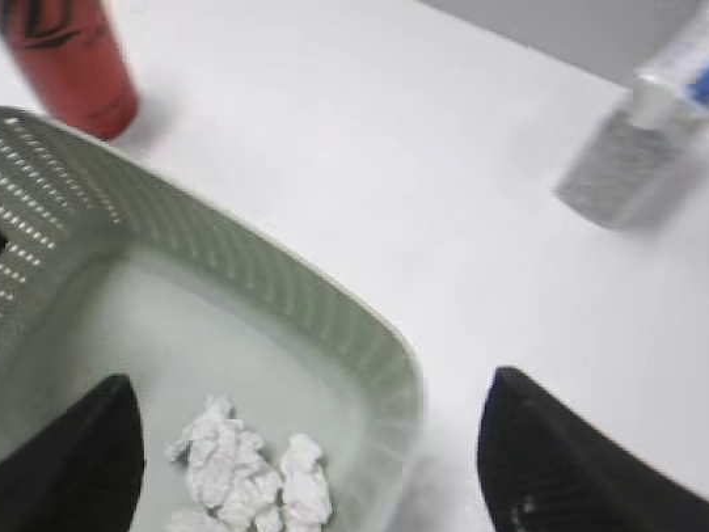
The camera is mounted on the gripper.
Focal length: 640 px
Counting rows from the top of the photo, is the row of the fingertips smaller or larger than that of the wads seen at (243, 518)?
smaller
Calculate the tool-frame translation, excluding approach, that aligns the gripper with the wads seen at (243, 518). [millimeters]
left 32, down 147
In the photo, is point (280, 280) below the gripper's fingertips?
no
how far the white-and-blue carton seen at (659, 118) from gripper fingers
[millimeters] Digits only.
232
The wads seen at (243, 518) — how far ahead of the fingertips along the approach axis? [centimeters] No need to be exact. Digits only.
13
